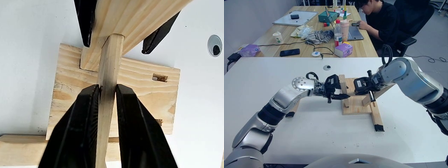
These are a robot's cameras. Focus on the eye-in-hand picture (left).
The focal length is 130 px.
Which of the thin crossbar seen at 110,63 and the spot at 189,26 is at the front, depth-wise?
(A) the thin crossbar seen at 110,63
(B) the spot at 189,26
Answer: A
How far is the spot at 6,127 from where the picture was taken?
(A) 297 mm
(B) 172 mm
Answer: B
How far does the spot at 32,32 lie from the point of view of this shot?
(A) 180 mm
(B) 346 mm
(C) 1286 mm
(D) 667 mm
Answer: A
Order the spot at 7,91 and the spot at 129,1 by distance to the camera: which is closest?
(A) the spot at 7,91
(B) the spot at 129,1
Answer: B
